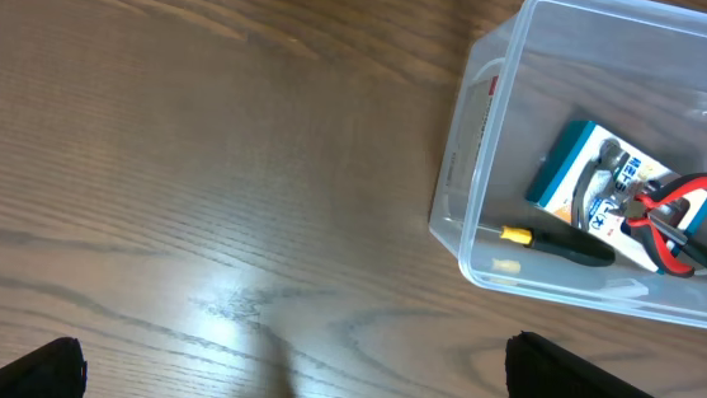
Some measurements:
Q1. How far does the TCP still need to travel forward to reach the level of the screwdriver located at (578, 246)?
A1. About 23.4 cm.

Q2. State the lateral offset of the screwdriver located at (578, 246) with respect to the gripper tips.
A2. 23.3 cm to the right.

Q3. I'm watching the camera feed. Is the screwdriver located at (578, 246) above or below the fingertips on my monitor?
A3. Above.

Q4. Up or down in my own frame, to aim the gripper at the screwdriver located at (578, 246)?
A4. Down.

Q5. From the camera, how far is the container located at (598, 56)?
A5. About 32.8 cm.

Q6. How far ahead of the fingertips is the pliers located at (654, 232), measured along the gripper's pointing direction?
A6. About 20.6 cm.

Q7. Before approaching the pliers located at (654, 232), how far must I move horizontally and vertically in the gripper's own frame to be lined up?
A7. 26.9 cm to the right; 8.5 cm down.

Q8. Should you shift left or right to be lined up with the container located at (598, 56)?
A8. Right.

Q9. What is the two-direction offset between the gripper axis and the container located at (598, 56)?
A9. 23.2 cm to the right; 3.6 cm up.

